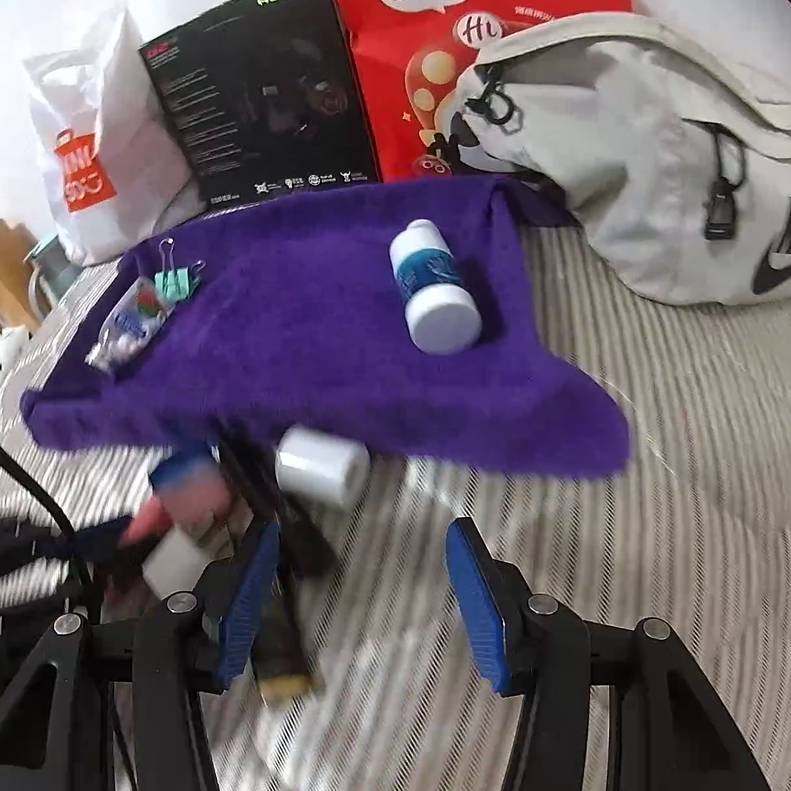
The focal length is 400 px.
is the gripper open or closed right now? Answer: it's open
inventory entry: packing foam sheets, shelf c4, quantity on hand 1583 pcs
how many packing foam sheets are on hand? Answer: there are 1583 pcs of packing foam sheets on hand.
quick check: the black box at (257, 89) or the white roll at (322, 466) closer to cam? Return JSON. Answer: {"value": "white roll"}
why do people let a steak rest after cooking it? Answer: resting helps the meat keep more of its juices when you cut it.
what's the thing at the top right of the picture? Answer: it's a light grey or off-white bag with black zip pulls.
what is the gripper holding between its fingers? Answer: it doesn't look like it's holding anything, the space between the fingers is empty.
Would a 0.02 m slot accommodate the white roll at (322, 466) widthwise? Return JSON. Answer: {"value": false}
